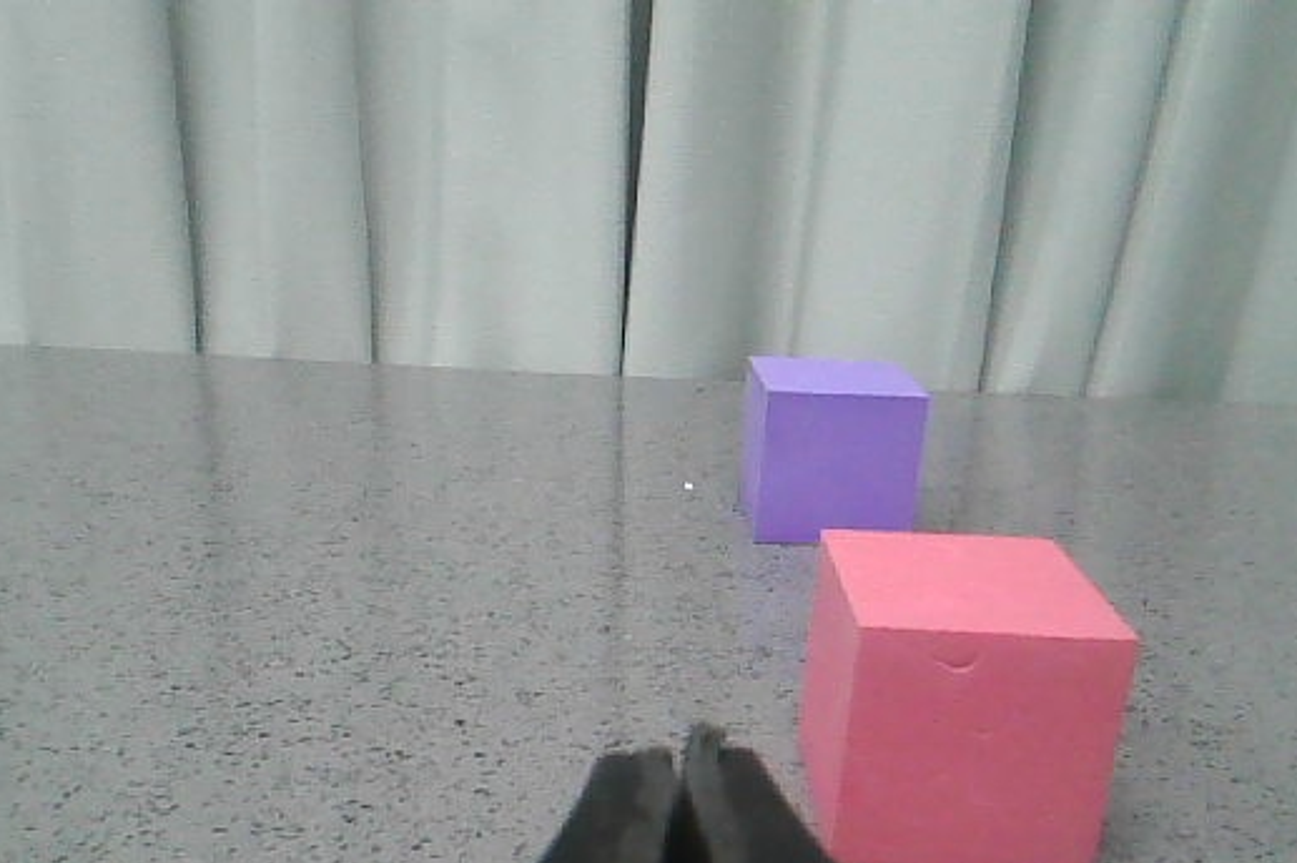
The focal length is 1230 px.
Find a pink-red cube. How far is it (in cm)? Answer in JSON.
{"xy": [969, 663], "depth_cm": 25.8}
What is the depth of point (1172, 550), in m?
0.488
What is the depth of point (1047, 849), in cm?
27.4
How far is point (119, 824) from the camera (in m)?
0.278
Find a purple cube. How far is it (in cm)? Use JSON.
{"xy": [831, 425], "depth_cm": 45.4}
